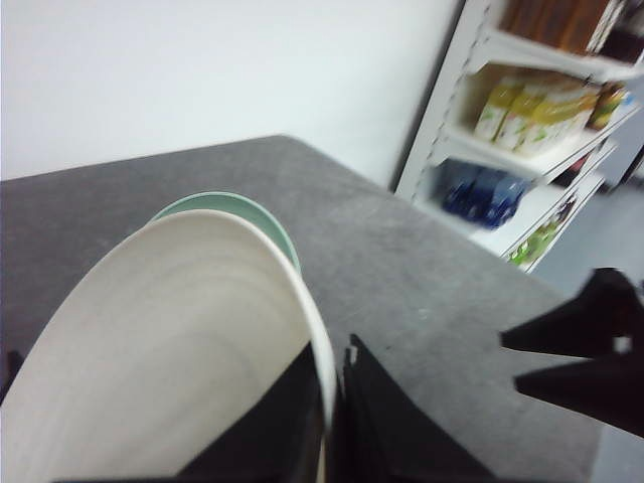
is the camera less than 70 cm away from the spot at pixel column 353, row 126 No.
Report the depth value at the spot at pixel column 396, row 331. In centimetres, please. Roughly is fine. Roughly 60 cm.
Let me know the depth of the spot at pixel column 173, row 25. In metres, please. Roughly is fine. Roughly 0.72 m.
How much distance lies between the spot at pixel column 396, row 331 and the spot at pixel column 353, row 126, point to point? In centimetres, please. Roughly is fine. Roughly 80 cm.
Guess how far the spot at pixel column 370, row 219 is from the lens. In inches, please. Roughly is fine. Roughly 33 in.
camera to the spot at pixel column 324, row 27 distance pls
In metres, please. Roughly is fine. Roughly 0.98 m.
